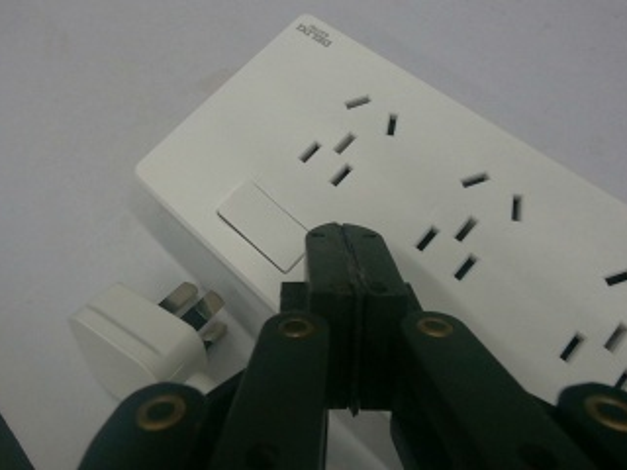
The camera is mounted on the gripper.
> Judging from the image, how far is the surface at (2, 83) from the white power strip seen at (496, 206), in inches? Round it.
approximately 8 in
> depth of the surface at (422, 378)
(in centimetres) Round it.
approximately 6 cm
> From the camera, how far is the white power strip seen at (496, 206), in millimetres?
approximately 120 mm
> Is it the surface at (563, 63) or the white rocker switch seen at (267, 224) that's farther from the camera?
the surface at (563, 63)
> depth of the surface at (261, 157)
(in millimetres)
approximately 133 mm
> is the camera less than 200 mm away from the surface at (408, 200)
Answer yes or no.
yes
